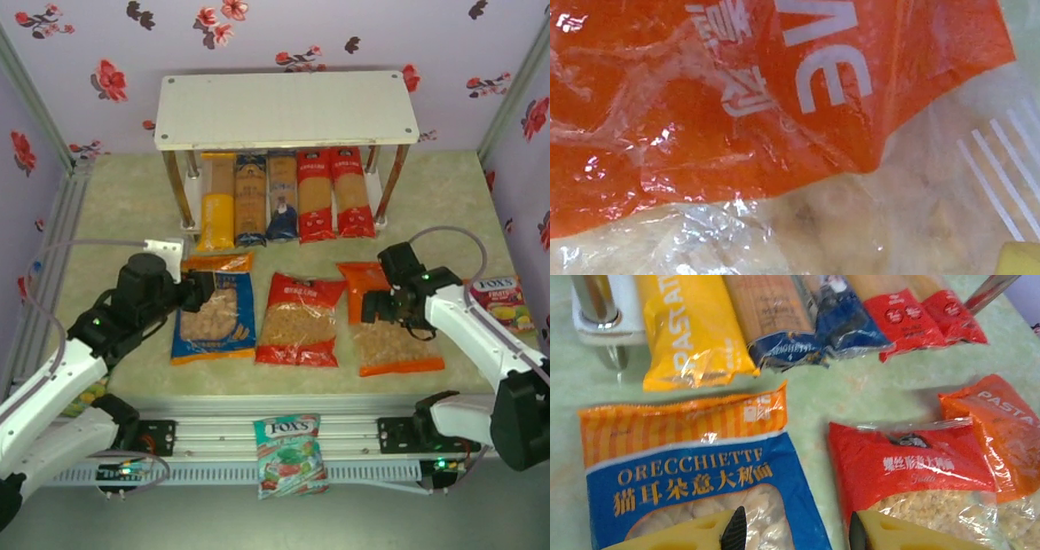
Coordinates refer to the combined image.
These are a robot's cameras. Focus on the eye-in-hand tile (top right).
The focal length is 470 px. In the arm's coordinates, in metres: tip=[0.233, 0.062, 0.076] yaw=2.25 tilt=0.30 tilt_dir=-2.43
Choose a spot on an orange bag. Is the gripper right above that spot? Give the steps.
Orange bag: at (728, 41)
Spot straight below the gripper: (763, 230)
Offset right in the picture ≈ -0.006 m
Offset up in the picture ≈ 0.046 m
Picture right, in the arm's axes = (cos(yaw), sin(yaw)) = (cos(2.25), sin(2.25)) = (-0.628, 0.778)
Picture up, in the arm's axes = (-sin(yaw), cos(yaw)) = (-0.778, -0.628)
Move = offset right × picture right + offset up × picture up = -0.006 × (-0.628, 0.778) + 0.046 × (-0.778, -0.628) = (-0.032, -0.034) m
Target = tip + move = (0.233, 0.062) + (-0.032, -0.034) = (0.201, 0.028) m
Length of the move = √((-0.032)² + (-0.034)²) = 0.047 m
Lined up (within 0.02 m)? 0.047 ≥ 0.02, so no
